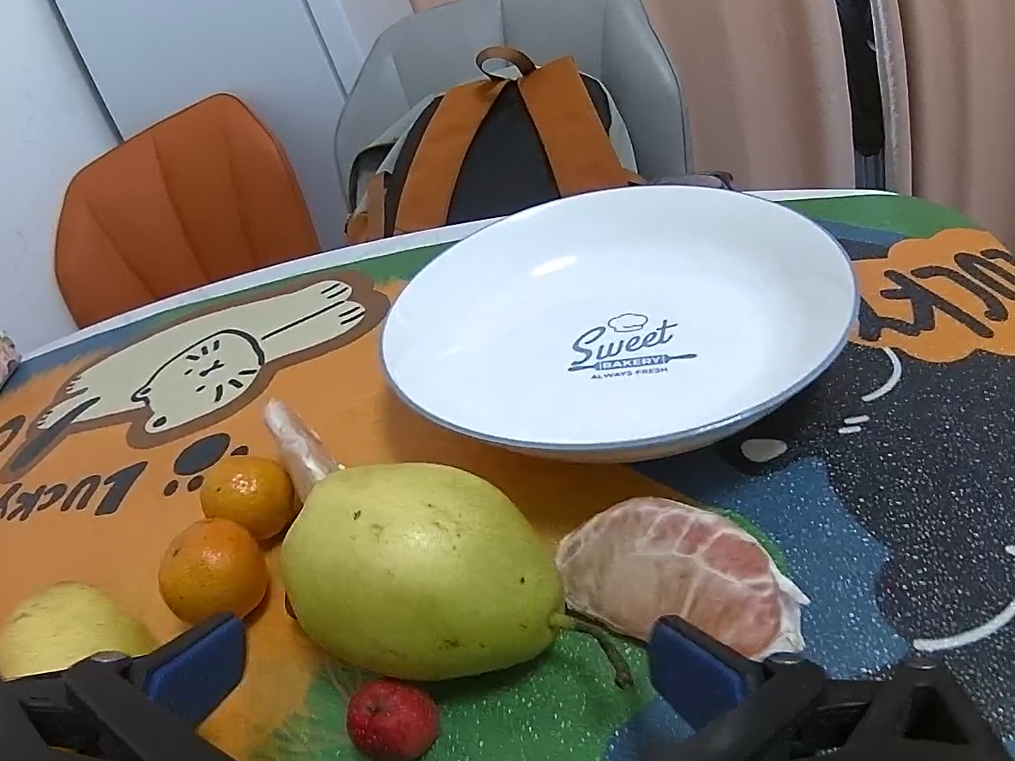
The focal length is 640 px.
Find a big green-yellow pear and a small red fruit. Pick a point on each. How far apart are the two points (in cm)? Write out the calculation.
Big green-yellow pear: pixel (421, 573), depth ≈ 15.9 cm
Small red fruit: pixel (391, 718), depth ≈ 16.8 cm
Offset in the image plane ≈ 4.4 cm
Depth offset = 16.8 − 15.9 = 0.9 cm
Distance = √(offset in the image plane² + depth offset²) = √(4.4² + 0.9²) = 4.5 cm
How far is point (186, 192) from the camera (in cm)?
99.8
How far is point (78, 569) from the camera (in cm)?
30.1
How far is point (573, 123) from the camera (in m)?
0.588
